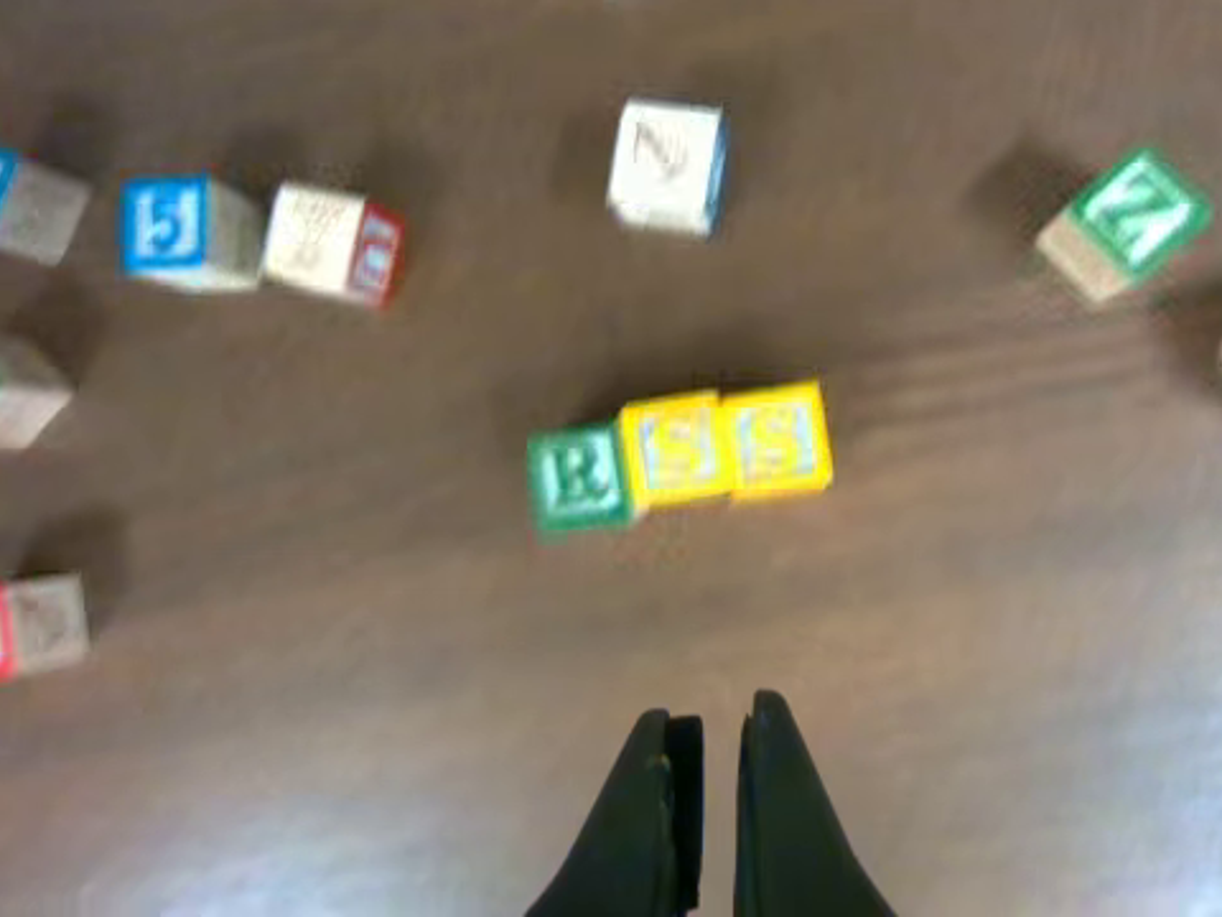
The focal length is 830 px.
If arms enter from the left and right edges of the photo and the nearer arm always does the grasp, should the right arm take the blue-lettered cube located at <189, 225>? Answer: No
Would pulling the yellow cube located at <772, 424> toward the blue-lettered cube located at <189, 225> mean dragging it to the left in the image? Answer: Yes
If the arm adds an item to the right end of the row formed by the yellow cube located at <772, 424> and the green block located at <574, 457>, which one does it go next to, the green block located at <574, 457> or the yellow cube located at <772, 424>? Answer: The yellow cube
